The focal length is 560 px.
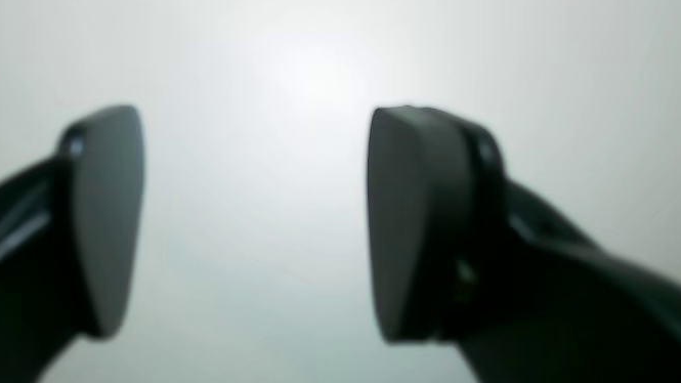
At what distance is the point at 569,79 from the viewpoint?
0.263 m

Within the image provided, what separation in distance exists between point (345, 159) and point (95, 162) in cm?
16.7

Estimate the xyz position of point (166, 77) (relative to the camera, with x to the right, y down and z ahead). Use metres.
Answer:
(-0.087, -0.057, 0.267)

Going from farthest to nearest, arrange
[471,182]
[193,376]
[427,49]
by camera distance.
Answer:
[427,49], [193,376], [471,182]

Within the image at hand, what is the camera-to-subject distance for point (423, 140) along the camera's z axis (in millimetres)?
87

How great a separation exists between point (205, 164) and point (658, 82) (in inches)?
7.96

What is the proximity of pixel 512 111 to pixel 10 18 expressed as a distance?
0.874 feet

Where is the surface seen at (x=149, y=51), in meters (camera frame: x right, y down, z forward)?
(-0.099, -0.072, 0.274)

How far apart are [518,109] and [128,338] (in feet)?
0.632

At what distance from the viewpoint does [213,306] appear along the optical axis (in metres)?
0.219

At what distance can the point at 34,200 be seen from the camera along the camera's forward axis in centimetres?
7.5

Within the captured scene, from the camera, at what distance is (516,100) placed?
0.259m

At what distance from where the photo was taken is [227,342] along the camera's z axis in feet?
0.701

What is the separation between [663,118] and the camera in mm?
254

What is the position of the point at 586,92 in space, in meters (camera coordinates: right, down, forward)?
(0.106, -0.044, 0.261)

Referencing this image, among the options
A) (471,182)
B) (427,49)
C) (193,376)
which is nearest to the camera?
(471,182)

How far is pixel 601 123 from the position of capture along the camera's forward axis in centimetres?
25.4

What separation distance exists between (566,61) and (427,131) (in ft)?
0.677

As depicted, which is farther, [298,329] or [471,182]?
[298,329]

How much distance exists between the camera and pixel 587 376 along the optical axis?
7.1 centimetres

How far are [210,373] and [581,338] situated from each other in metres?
0.166
